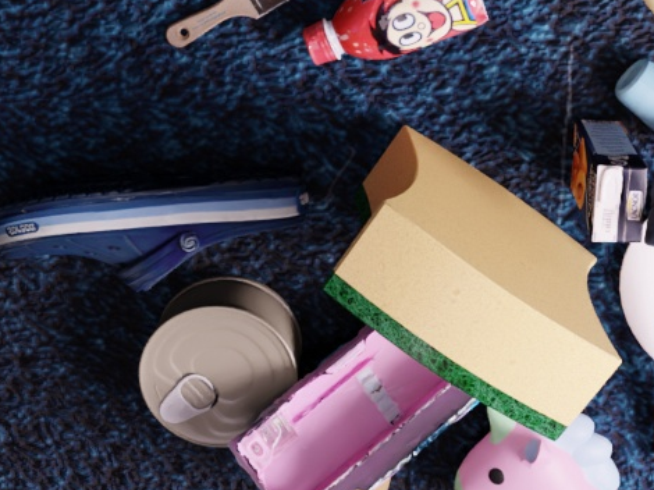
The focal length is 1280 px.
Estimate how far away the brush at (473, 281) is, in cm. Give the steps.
Opposite edges: (364, 180), (619, 364)
Actual span parallel to the image plane ~ 23.5 cm
Span in pixels = sqrt((619 - 364)**2 + (364 - 180)**2) = 314 px
Depth = focal length * actual span / span in pixels = 1280 * 23.5 / 314 = 95.8 cm
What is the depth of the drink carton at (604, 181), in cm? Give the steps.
Opposite edges: (609, 120), (609, 242)
Actual span parallel to the image plane ~ 9.5 cm
Span in pixels = 242 - 120 = 122 px
Depth = focal length * actual span / span in pixels = 1280 * 9.5 / 122 = 99.7 cm
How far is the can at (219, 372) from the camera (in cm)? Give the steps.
Opposite edges: (219, 277), (219, 447)
Actual span parallel to the image plane ~ 14.3 cm
Span in pixels = 447 - 277 = 170 px
Depth = focal length * actual span / span in pixels = 1280 * 14.3 / 170 = 107.7 cm
